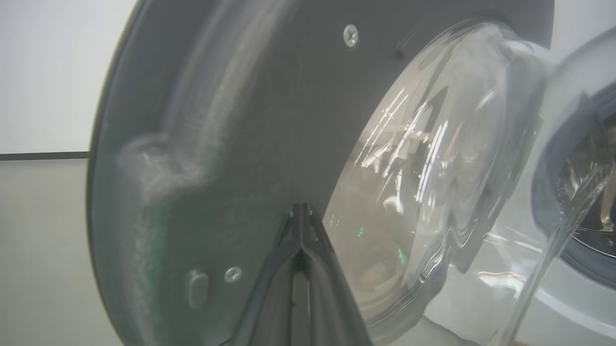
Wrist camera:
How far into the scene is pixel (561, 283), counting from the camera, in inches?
15.1 in.

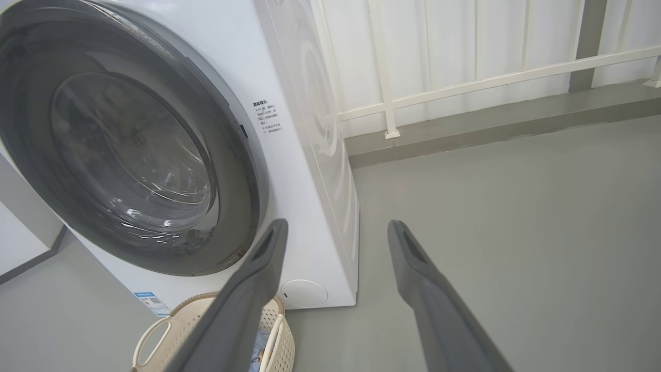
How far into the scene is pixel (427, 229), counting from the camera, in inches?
31.1 in.

